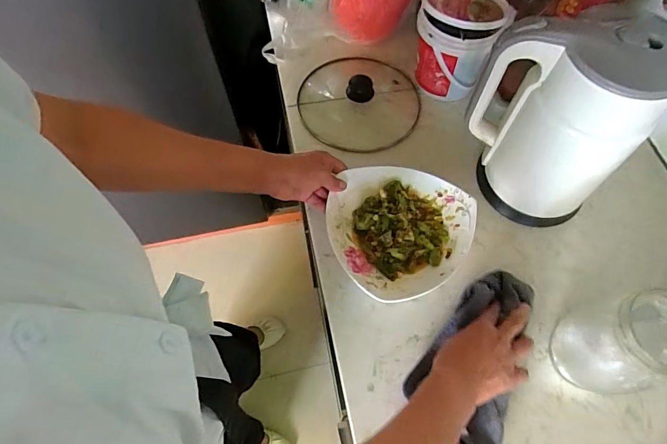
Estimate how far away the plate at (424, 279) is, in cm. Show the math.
Edge pixels: (325, 226), (476, 226)
True span ≈ 20.0 cm
Apparent span = 476 − 325 = 151 px
Focal length ≈ 390 px
Depth = focal length × true span ÷ apparent span = 390 × 20.0 ÷ 151 = 51.7 cm
